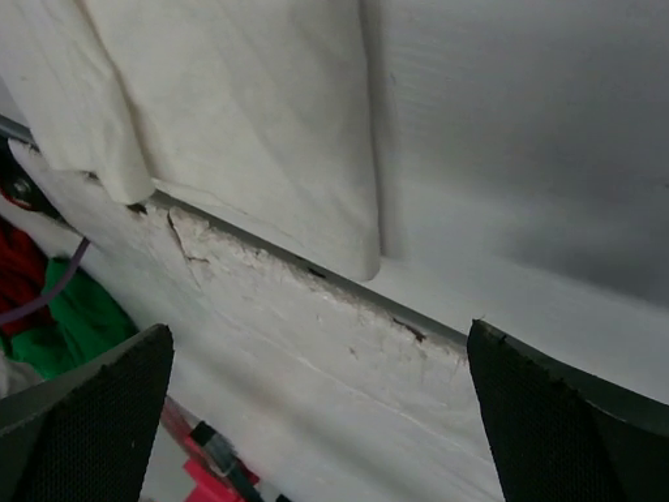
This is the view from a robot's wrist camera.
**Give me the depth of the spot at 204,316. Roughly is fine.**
The depth at the spot at 204,316 is 39 centimetres.

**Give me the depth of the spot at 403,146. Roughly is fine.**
The depth at the spot at 403,146 is 16 centimetres.

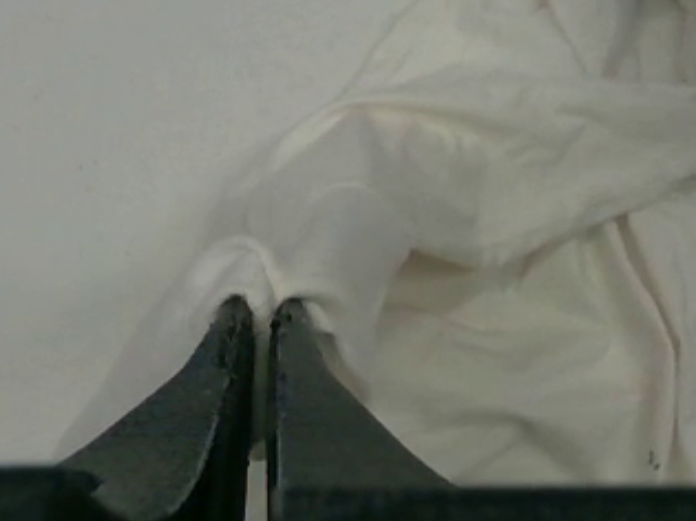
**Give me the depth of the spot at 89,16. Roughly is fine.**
The depth at the spot at 89,16 is 50 centimetres.

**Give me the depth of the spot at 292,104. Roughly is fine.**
The depth at the spot at 292,104 is 49 centimetres.

